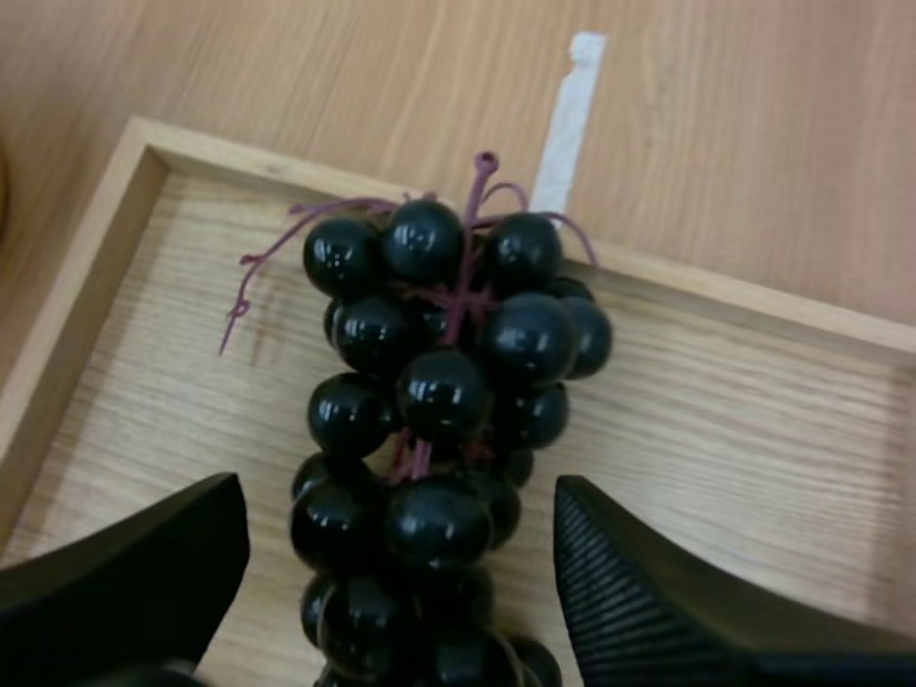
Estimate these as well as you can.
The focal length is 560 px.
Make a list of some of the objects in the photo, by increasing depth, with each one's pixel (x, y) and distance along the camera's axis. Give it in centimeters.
1. black grape bunch: [460, 339], 13.5 cm
2. wooden tray: [765, 432], 16.4 cm
3. white tape strip: [554, 181], 19.0 cm

